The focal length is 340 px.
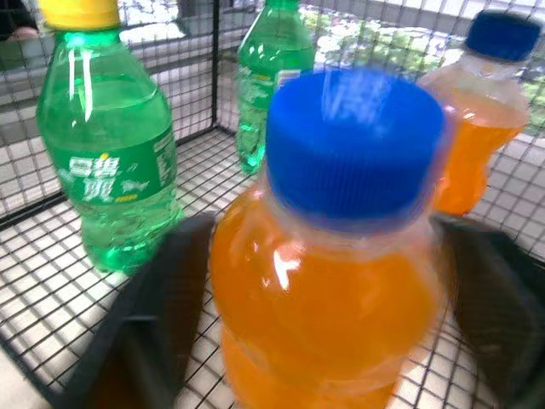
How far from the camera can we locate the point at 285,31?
0.25 m

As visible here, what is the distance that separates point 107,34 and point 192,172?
173 mm

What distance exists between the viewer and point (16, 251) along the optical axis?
8.69 inches

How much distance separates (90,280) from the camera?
0.21 meters

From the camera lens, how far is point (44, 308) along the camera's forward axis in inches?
7.59

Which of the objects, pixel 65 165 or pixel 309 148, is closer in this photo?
pixel 309 148

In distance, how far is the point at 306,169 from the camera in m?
0.06

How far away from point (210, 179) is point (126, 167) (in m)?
0.14

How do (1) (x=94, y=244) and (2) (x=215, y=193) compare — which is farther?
(2) (x=215, y=193)

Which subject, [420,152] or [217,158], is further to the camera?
[217,158]

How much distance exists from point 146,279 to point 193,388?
126mm

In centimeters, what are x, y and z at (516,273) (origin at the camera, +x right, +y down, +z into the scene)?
(5.0, 1.4, 6.7)

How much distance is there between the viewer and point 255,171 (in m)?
0.31

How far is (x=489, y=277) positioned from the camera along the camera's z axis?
0.07 metres

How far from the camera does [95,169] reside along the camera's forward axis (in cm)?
15.4

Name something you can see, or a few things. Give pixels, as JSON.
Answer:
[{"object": "orange bottle", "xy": [328, 280]}]

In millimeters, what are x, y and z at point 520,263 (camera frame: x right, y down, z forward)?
(52, 13, 68)

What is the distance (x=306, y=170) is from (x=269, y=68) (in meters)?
0.22
